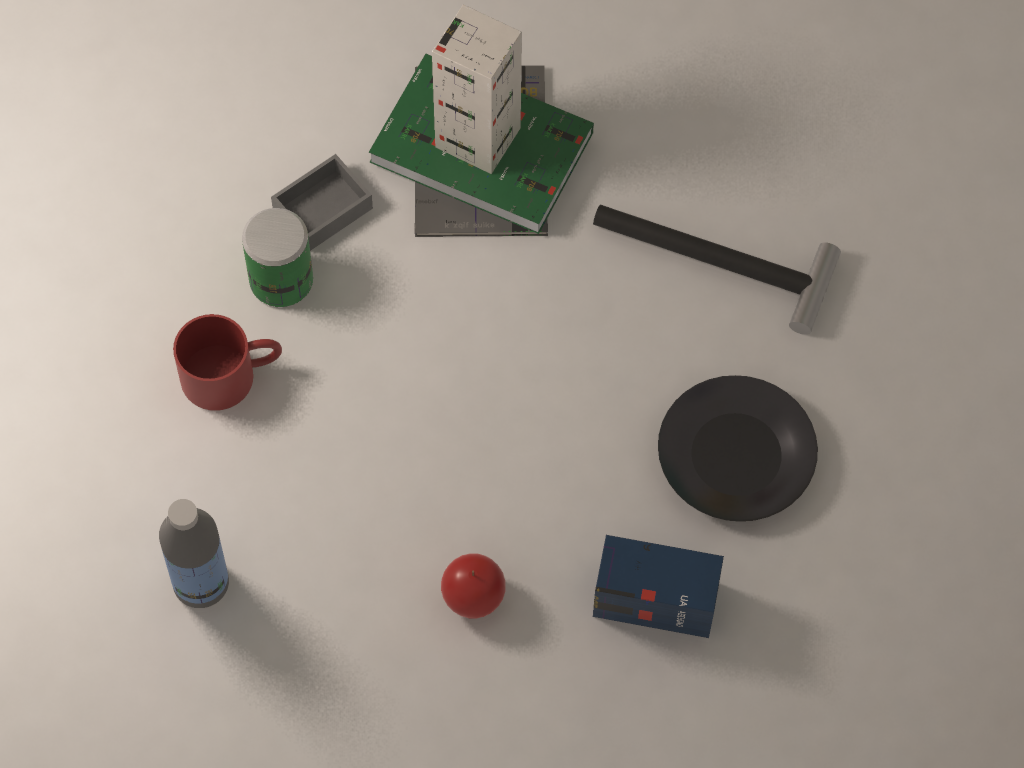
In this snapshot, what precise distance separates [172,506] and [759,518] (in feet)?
2.14

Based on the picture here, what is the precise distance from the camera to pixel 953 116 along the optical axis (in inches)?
130.02

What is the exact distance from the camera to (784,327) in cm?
318.1

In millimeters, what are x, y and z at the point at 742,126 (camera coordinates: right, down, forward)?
(274, -306, 3295)

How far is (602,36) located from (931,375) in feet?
1.92

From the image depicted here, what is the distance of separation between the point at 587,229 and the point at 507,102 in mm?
190

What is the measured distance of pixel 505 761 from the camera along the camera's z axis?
2957 millimetres

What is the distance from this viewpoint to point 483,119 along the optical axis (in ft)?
10.24

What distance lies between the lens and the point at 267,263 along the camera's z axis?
3.09 m

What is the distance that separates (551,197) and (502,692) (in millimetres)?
596

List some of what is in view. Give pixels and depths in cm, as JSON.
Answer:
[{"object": "can", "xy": [278, 257], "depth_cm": 309.1}, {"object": "book", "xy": [515, 175], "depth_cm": 322.5}]

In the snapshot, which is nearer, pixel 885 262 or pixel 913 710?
pixel 913 710

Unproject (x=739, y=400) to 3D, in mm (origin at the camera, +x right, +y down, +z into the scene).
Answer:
(257, 19, 3130)

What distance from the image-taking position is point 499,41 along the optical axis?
120.32 inches

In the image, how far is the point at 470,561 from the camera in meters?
2.99

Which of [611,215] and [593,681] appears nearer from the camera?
[593,681]

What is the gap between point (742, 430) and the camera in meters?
3.12
